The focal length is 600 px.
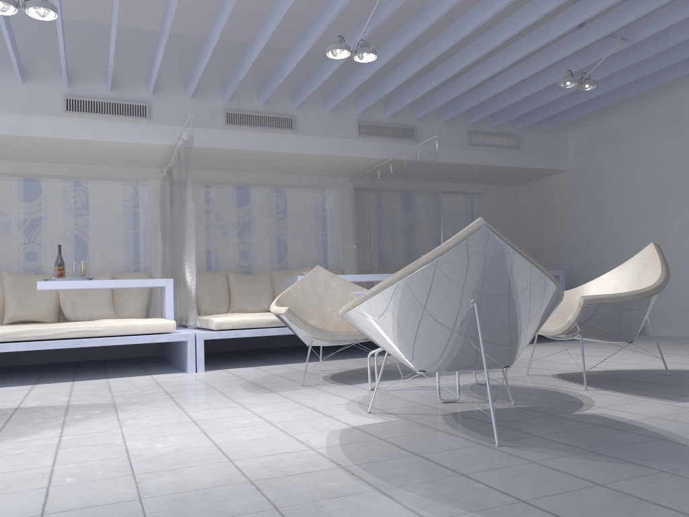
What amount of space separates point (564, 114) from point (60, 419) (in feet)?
20.1

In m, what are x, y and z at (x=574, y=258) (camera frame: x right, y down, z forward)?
(2.84, 0.00, 7.36)

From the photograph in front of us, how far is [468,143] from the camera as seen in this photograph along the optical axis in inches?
269

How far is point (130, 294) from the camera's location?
6.13 metres

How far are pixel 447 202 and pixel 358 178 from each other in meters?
1.44

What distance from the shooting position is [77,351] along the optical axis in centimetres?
599

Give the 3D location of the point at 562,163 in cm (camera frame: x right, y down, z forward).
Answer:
(270, -118, 739)

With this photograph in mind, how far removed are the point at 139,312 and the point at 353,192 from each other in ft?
9.20

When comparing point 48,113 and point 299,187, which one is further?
point 299,187

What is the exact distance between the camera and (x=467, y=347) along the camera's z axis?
221cm

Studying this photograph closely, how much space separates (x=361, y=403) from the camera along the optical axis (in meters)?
2.85

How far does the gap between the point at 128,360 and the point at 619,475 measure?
512cm

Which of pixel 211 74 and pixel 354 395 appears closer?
pixel 354 395

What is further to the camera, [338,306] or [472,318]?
[338,306]

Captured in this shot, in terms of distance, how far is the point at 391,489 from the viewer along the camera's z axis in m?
1.54

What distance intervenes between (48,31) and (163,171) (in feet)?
5.21

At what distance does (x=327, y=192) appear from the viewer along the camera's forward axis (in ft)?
24.3

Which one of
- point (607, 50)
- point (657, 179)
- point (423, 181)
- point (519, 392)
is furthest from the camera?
point (657, 179)

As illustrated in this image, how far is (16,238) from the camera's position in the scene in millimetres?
6040

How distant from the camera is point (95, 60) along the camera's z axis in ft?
17.5

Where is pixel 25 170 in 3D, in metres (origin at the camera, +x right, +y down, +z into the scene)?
(-3.17, -0.87, 5.94)

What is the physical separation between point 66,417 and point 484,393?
201 cm

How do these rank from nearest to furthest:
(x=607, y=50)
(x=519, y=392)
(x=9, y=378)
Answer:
(x=519, y=392)
(x=9, y=378)
(x=607, y=50)
